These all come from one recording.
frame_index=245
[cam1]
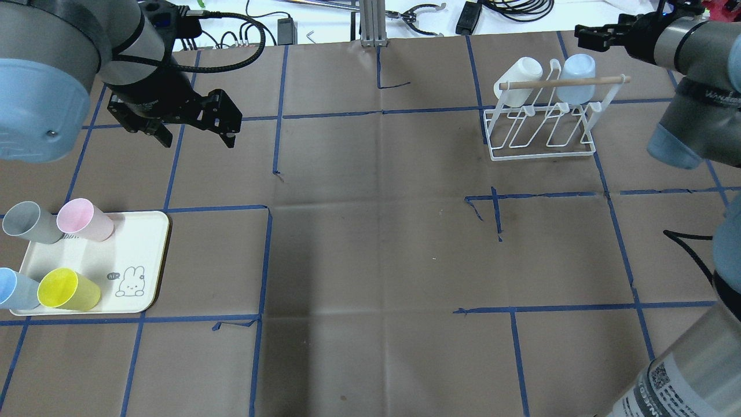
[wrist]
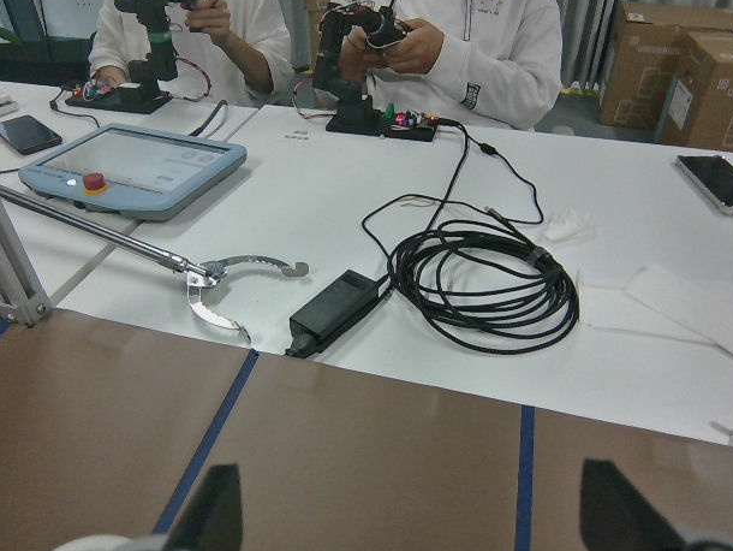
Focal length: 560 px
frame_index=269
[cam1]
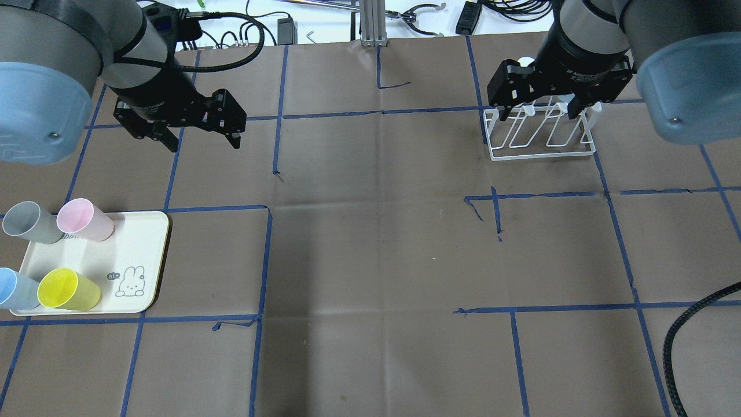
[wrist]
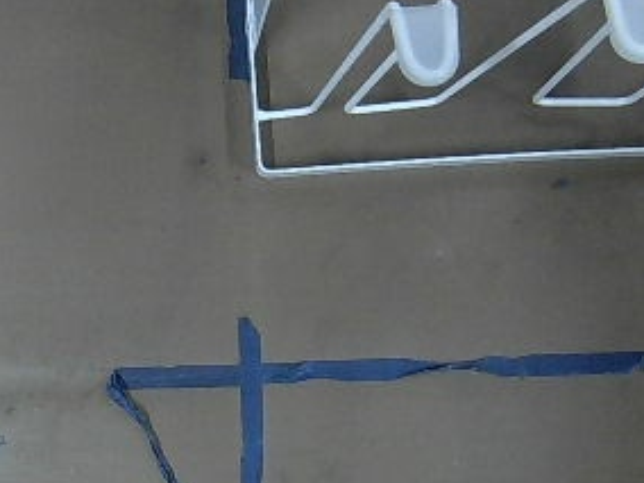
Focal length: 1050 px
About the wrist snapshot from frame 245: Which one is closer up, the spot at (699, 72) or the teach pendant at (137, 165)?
teach pendant at (137, 165)
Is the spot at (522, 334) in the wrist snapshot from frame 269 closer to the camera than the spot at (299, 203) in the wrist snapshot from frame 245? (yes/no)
Yes
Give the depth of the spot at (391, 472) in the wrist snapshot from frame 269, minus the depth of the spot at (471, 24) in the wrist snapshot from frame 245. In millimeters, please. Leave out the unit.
-718
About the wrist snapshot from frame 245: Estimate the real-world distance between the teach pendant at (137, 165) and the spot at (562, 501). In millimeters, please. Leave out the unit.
753
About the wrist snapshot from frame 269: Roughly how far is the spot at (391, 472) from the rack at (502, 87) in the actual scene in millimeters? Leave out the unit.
183
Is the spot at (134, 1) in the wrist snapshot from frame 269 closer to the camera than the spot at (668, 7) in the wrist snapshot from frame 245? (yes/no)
Yes
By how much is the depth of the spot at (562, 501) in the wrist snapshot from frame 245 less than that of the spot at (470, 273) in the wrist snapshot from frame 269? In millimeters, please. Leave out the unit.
108
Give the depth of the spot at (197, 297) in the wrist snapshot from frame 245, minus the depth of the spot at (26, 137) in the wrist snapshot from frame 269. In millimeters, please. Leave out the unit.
178
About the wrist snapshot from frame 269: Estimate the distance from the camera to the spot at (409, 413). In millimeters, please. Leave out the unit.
487
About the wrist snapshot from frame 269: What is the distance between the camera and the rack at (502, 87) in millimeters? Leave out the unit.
506
